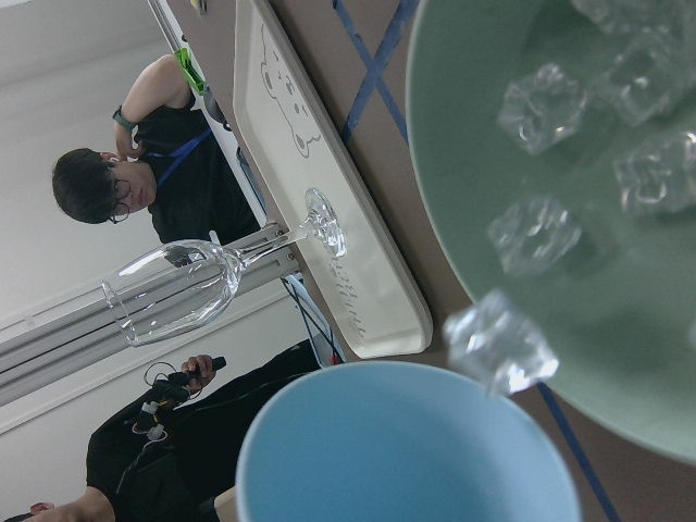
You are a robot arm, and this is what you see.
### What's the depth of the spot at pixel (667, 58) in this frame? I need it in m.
~0.135 m.

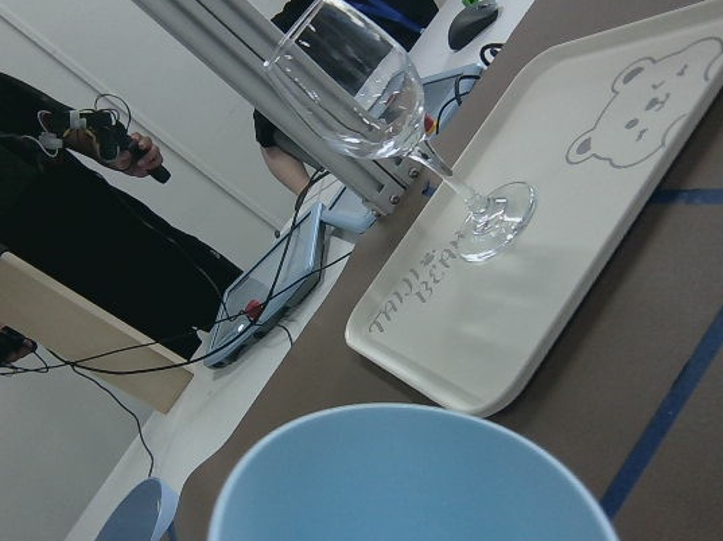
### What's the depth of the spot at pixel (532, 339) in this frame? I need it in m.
~0.354 m.

